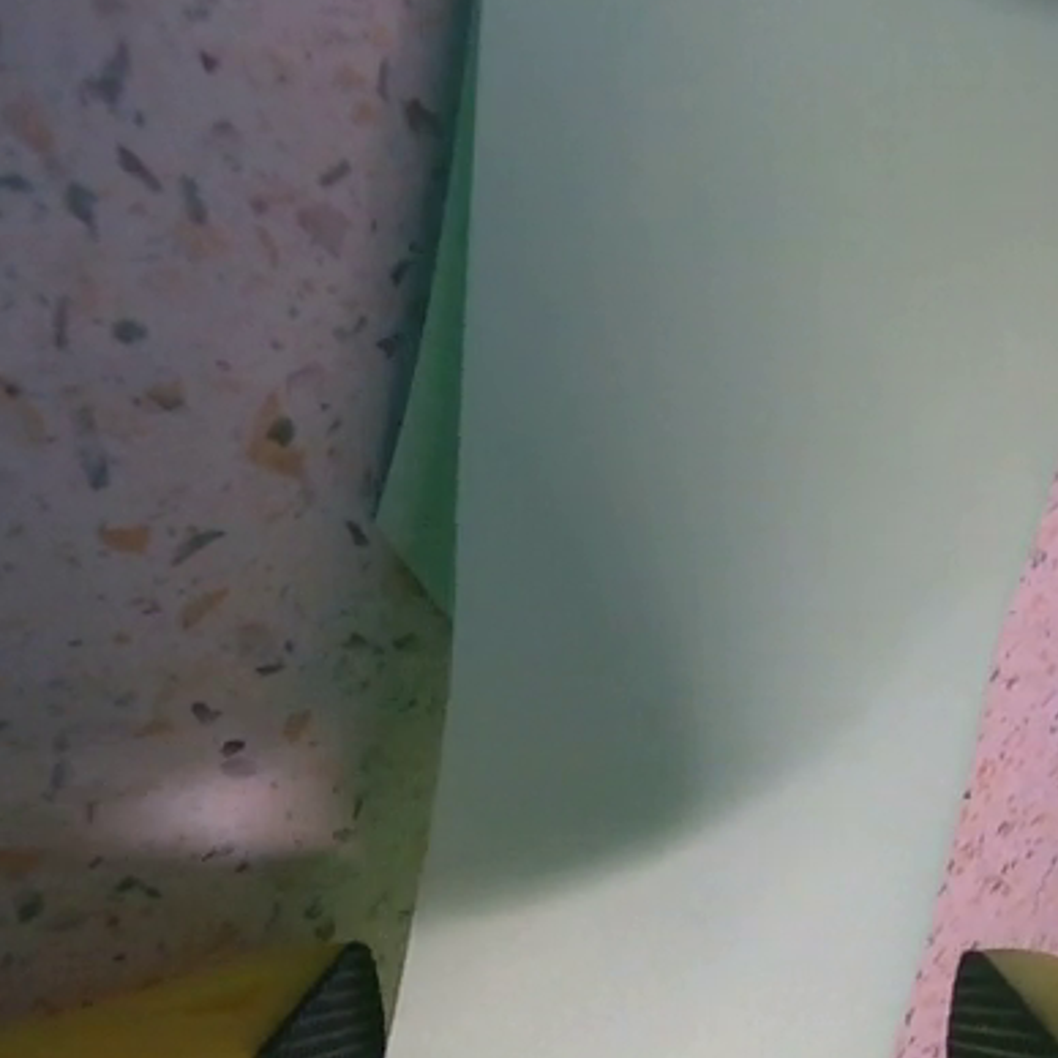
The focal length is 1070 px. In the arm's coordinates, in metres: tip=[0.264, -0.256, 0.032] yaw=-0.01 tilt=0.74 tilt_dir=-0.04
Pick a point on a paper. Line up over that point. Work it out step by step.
Paper: pixel (803, 203)
Spot straight below the gripper: (517, 870)
Gap right in the picture ≈ 0.035 m
Gap up in the picture ≈ 0.061 m
Picture right, in the arm's axes = (cos(yaw), sin(yaw)) = (cos(-0.01), sin(-0.01)) = (1.000, -0.010)
Picture up, in the arm's axes = (-sin(yaw), cos(yaw)) = (0.010, 1.000)
Move = gap right * picture right + gap up * picture up = 0.035 * (1.000, -0.010) + 0.061 * (0.010, 1.000) = (0.036, 0.061) m
Target = tip + move = (0.264, -0.256) + (0.036, 0.061) = (0.300, -0.195) m
Length of the move = sqrt(0.036^2 + 0.061^2) = 0.071 m
Already lined up (within 0.02 m)? 0.071 >= 0.02, so no
